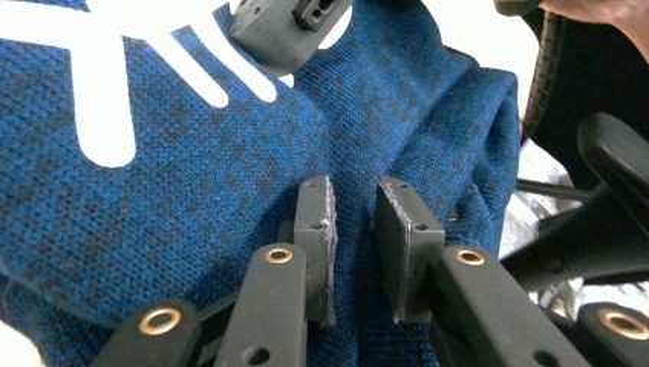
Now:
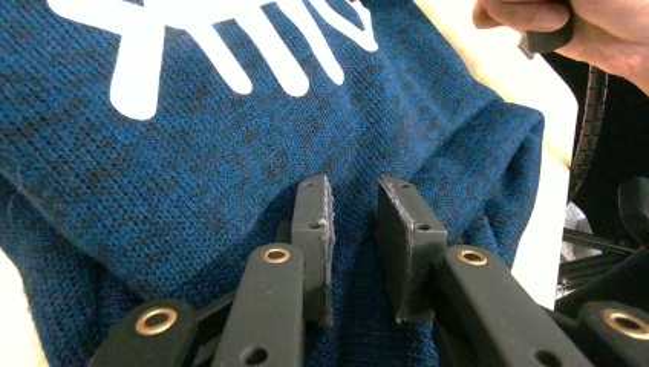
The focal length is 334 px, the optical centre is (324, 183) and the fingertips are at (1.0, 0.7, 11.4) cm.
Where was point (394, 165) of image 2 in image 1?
[318, 83]
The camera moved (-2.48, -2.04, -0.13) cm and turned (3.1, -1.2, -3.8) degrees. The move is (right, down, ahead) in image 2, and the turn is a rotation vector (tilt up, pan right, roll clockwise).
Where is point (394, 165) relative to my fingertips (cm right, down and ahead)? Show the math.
Match in image 1: (318, 83)
Lens distortion: small
Without the rotation = (318, 83) rotated by (-3.1, 1.2, 3.8) degrees = (331, 102)
Disparity in x = 331 - 394 = -63 px
Pixels from centre = 331 - 324 = 7 px
Depth = (focal length × move right - pixels from centre × move ahead) / disparity = (334 × (-2.48) - 7 × (-0.13)) / (-63) = (-828.32 - (-0.91)) / (-63) = -827.41 / (-63) = 13.1 cm
Right of the camera = (x - centre x) × depth / focal length = (394 - 324) × 13.1 / 334 = 2.7 cm
Down from the camera = (y - centre y) × depth / focal length = (165 - 183) × 13.1 / 334 = -0.7 cm
Offset = (right, down, depth) - fingertips = (2.7, -0.7, 13.1) - (1.0, 0.7, 11.4) = (1.7, -1.4, 1.7) cm
Between the fingers? no
